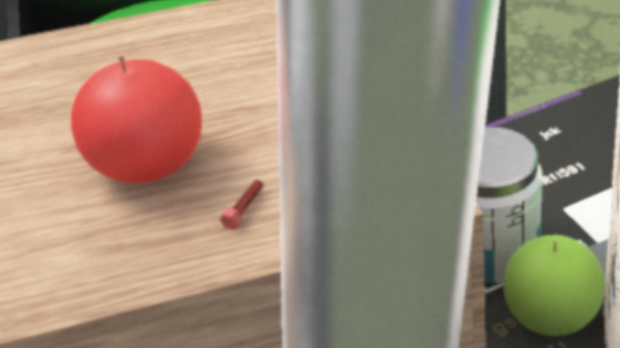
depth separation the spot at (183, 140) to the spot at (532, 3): 191.2 cm
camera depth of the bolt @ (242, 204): 54.9 cm
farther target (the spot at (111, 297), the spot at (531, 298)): The spot at (531, 298)
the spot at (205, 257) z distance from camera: 53.2 cm
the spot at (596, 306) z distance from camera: 78.7 cm
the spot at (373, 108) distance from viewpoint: 33.9 cm
